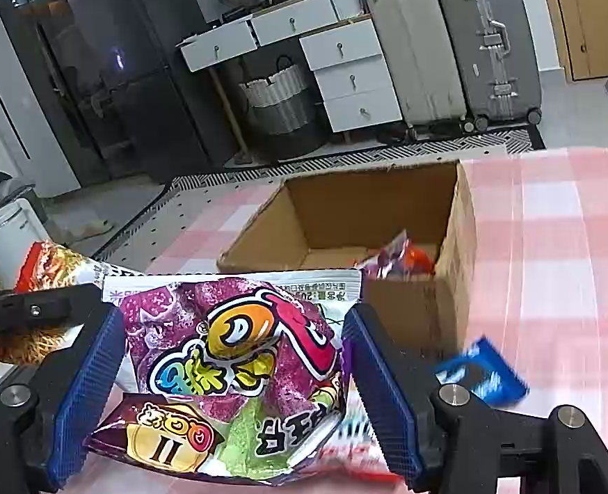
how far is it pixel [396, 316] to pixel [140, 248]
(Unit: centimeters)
197.3
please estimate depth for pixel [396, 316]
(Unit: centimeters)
34.8
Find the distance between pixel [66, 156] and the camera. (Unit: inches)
125.1
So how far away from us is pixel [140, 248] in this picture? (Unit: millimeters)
2097
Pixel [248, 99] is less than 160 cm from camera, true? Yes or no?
no
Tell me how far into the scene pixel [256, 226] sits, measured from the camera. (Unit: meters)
0.468
